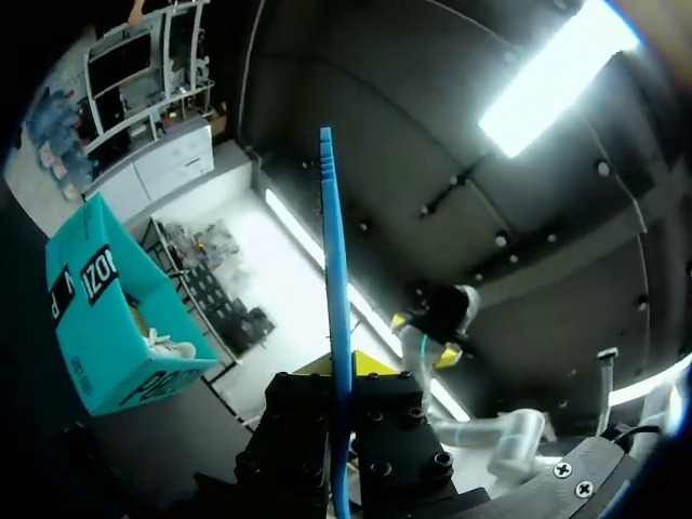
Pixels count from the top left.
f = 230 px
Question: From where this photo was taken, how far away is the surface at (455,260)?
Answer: approximately 2.636 meters

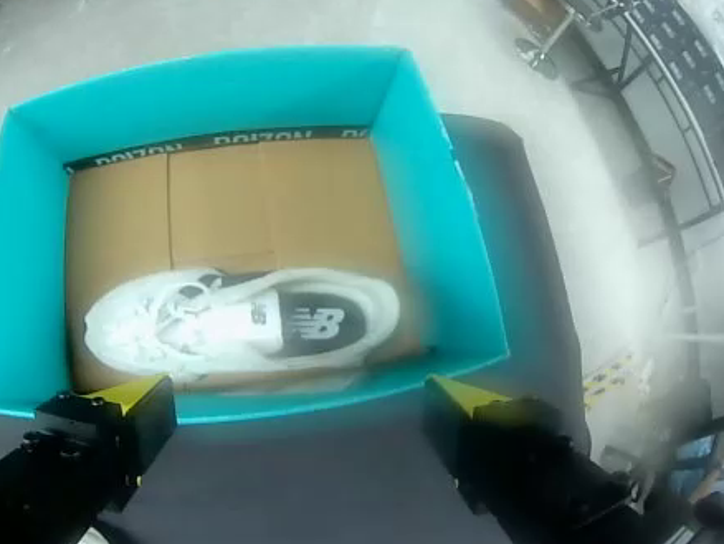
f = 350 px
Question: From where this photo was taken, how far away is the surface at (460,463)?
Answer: approximately 0.082 meters

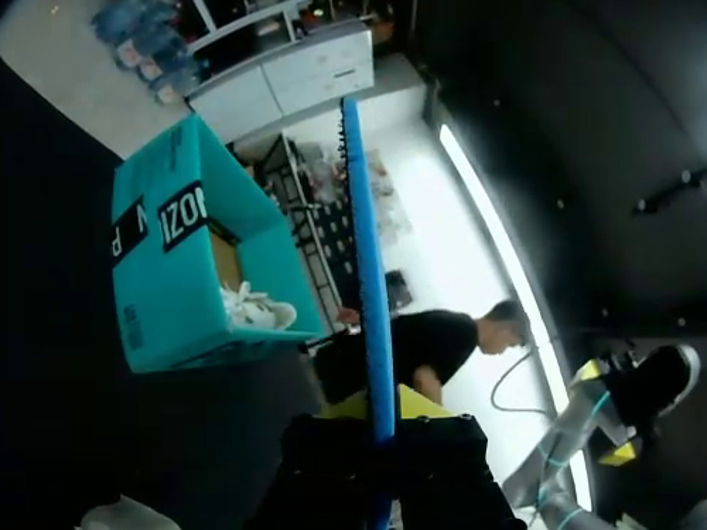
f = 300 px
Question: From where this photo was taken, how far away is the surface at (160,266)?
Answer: approximately 0.263 meters

